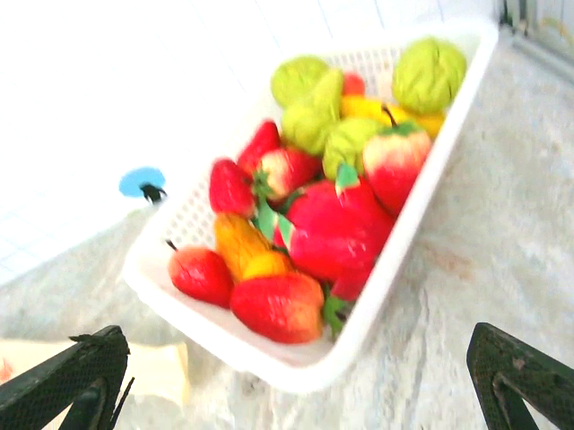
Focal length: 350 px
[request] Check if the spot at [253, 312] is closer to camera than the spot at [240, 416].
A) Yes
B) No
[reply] A
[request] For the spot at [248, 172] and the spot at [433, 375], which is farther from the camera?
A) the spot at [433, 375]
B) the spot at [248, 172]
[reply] B
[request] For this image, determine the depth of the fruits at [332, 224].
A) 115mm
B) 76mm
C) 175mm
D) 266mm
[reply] D
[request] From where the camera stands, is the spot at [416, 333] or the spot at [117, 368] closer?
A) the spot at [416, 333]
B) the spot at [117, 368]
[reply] B
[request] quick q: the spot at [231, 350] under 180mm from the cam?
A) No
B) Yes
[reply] A
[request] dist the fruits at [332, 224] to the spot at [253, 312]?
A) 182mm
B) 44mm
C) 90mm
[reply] C
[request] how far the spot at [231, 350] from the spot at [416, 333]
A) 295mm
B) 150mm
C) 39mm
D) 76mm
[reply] B
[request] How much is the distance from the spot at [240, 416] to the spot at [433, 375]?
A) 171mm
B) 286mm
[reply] A
